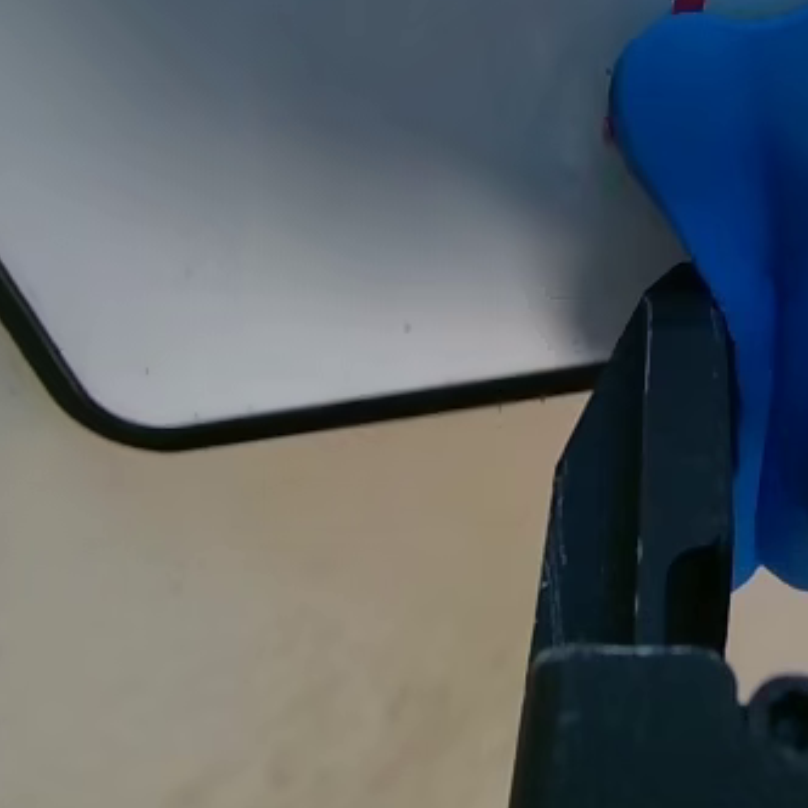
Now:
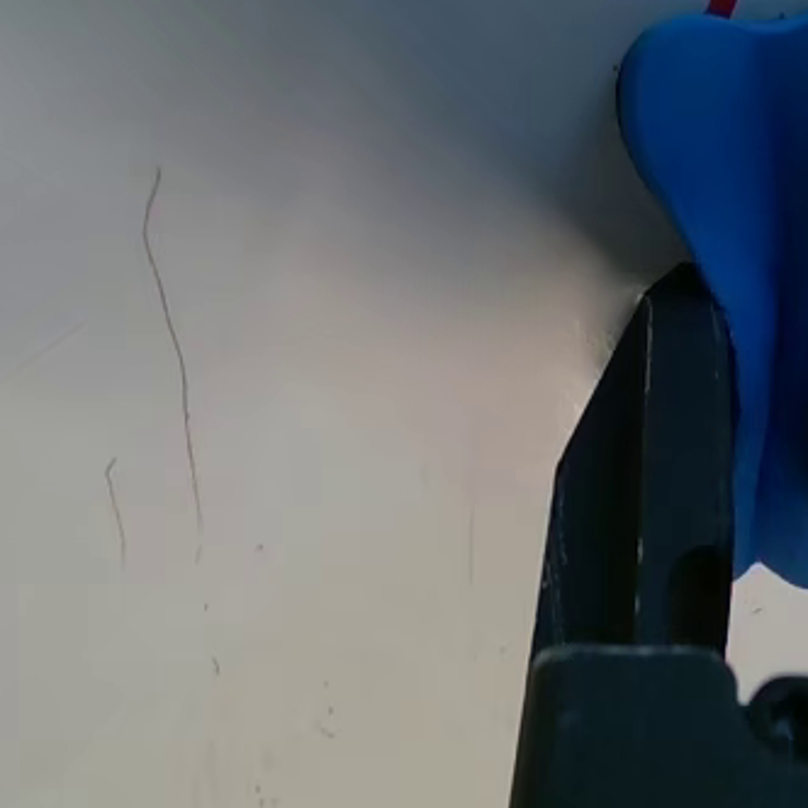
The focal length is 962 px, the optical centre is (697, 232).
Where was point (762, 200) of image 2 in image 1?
moved
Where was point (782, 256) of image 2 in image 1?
moved
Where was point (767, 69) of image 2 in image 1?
moved
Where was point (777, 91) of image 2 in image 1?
moved
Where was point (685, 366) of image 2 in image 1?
on the gripper
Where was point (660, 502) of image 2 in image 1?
on the gripper
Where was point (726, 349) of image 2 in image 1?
on the gripper
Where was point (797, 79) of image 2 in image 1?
moved
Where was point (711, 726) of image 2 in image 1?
on the gripper
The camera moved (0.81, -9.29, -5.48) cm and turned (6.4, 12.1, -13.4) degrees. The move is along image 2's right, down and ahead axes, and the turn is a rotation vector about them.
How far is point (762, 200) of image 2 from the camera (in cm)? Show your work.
Match in image 1: it moved, so can't triangulate
Depth by eye ≈ 10.8 cm
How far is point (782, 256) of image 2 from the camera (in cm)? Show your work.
Match in image 1: it moved, so can't triangulate
Depth by eye ≈ 11.0 cm
